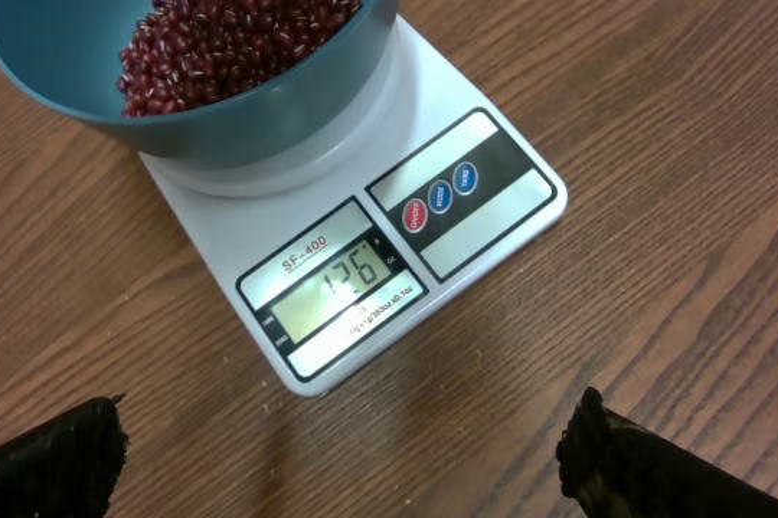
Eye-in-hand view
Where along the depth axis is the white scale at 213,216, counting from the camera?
22.1cm
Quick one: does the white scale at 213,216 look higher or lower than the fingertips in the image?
higher
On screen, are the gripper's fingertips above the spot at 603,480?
yes
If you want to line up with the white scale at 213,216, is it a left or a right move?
left
